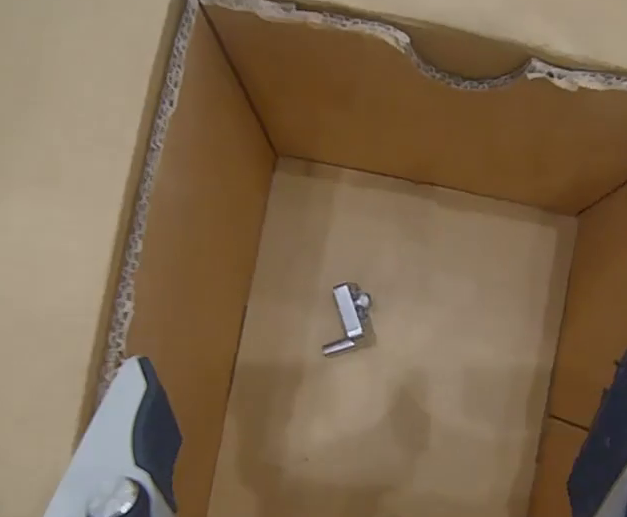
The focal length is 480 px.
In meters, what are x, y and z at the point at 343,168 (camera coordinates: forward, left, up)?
(0.349, -0.019, 0.062)

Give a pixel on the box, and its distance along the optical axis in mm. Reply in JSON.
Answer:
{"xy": [473, 116], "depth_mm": 240}

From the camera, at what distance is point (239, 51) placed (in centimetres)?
24.1

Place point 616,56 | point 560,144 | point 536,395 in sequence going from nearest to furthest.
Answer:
1. point 616,56
2. point 560,144
3. point 536,395

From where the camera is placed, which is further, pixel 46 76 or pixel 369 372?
pixel 369 372

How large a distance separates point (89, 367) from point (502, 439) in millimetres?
251

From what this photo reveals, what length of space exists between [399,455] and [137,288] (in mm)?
204

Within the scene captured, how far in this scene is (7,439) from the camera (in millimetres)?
180

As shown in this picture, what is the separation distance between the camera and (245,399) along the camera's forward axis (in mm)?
328

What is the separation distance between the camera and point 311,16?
0.681 ft

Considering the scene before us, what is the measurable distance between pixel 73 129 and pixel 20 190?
1.15 inches

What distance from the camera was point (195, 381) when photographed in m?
0.267

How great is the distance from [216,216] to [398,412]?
0.557 ft

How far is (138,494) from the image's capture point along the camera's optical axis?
3.23 inches

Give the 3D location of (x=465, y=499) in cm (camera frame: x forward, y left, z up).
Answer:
(29.4, -9.9, -16.4)

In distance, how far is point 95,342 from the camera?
18.7 centimetres

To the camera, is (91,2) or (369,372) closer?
(91,2)

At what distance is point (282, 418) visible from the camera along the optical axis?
322 mm
